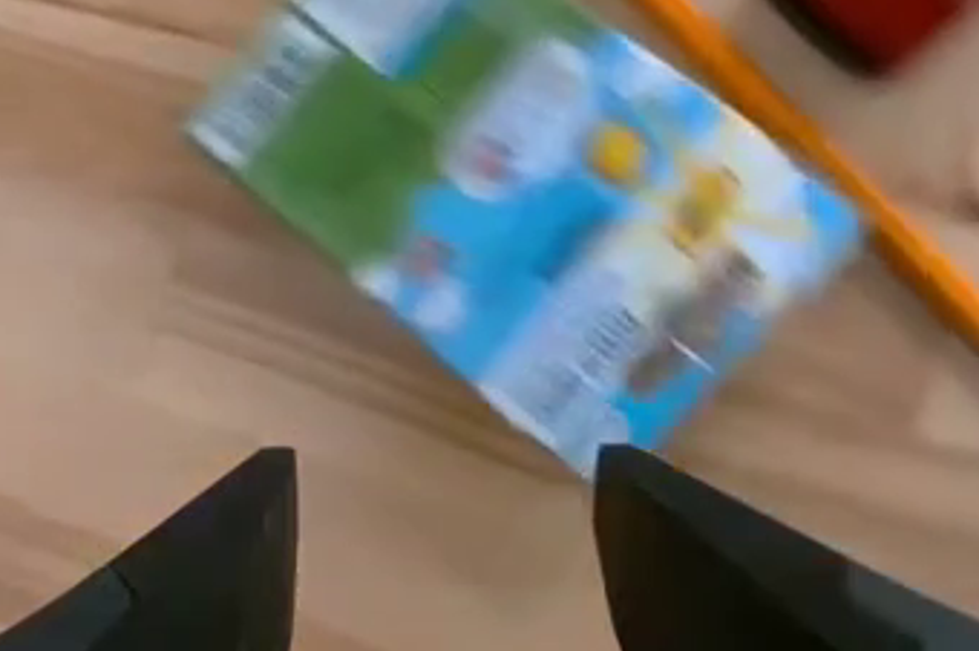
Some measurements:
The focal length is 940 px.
1. Relative to the gripper, where exactly is the pencil: left/right, above/below, ahead/behind (inches)? Number only. Count left and down and forward as positive.
(-2.5, -1.5, 4.3)
